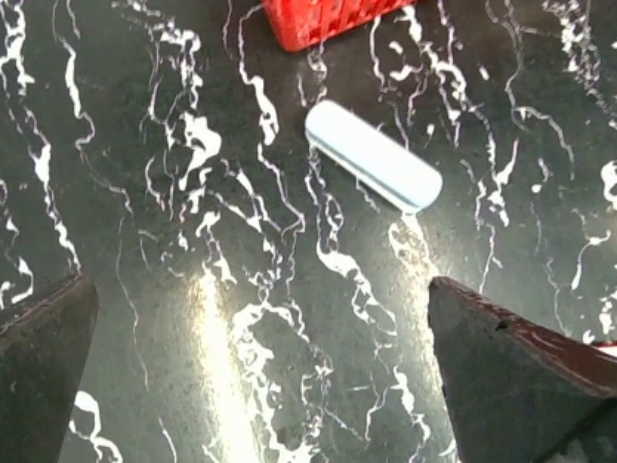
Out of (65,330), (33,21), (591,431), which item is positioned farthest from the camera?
(33,21)

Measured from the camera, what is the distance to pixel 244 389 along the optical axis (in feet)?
1.43

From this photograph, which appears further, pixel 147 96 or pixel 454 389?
pixel 147 96

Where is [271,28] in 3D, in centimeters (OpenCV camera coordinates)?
(-2.9, -15.7, 43.9)

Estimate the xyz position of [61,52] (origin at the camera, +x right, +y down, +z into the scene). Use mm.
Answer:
(-194, -141, 433)

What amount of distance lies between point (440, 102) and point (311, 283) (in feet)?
0.55

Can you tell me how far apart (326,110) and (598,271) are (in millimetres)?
238

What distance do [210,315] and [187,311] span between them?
18mm

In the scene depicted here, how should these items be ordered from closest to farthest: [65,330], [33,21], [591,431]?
[591,431]
[65,330]
[33,21]

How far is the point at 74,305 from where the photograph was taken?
5.11 inches

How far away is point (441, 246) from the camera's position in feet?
1.45

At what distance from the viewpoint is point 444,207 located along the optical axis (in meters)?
0.44

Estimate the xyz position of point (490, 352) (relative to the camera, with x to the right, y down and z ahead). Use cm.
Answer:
(3.4, 2.2, 11.0)

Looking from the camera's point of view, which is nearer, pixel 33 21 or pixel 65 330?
pixel 65 330

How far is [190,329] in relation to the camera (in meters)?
0.44

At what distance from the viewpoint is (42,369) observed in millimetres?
112

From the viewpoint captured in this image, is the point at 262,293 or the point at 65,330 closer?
the point at 65,330

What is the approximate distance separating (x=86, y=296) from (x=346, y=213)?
1.029 feet

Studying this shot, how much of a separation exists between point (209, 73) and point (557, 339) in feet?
1.26

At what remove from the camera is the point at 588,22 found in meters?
0.45

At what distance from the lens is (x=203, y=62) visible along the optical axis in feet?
1.43

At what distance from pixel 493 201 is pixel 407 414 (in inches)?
6.76

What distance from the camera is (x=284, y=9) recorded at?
313 millimetres
